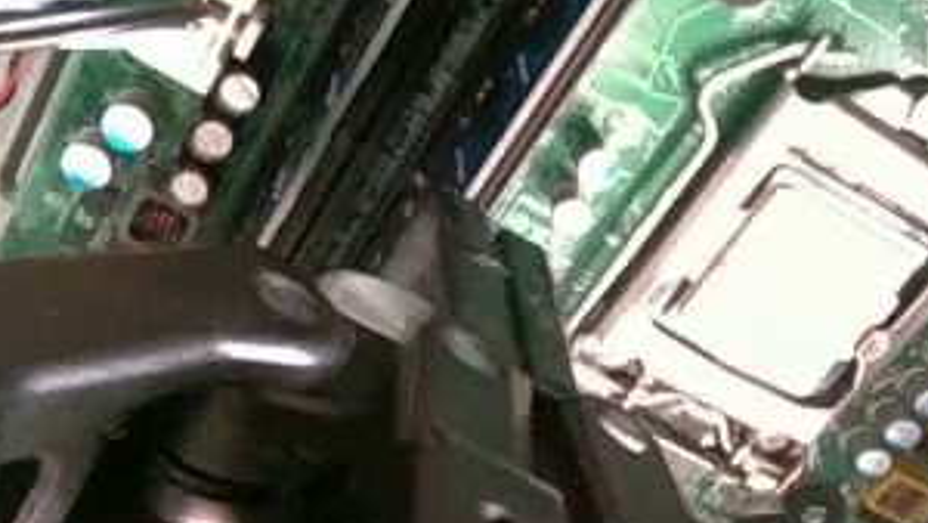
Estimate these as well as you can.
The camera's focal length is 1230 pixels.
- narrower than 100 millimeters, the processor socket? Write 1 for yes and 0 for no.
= 1
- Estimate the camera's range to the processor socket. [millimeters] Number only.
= 197
